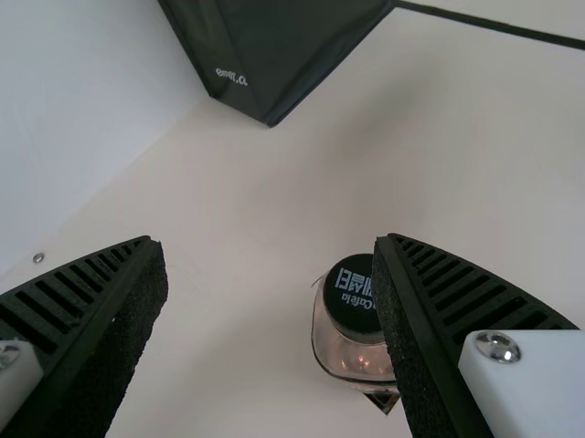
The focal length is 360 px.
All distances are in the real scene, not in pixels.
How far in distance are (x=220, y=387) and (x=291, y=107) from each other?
1.103ft

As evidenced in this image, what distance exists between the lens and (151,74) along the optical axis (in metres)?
0.449

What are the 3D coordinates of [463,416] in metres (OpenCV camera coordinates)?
(0.029, 0.035, 0.061)

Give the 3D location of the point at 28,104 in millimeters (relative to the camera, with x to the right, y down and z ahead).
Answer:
(-278, -115, 371)

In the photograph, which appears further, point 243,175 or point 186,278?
point 243,175

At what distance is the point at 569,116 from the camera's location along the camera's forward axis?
37.3 cm

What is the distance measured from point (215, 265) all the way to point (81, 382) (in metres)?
0.315

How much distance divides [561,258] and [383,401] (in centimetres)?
19.8

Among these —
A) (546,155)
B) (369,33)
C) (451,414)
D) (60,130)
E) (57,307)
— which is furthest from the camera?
(369,33)

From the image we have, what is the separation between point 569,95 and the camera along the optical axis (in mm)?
386

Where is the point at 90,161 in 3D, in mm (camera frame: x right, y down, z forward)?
(-256, -65, 447)

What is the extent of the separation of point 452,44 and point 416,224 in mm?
273

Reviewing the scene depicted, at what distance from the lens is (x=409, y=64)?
463mm

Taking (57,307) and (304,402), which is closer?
(57,307)

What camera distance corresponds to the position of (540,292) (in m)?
0.297

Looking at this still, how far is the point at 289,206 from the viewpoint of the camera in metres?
0.396

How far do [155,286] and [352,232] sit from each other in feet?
0.890

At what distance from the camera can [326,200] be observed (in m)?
0.390

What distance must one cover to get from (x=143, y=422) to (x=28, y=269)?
0.254 meters

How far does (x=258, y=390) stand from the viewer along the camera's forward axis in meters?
0.309

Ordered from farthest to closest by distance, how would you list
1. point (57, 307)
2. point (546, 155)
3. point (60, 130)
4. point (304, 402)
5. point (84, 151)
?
point (84, 151) > point (60, 130) > point (546, 155) > point (304, 402) > point (57, 307)

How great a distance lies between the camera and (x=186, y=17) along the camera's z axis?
396mm

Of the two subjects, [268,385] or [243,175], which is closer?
[268,385]
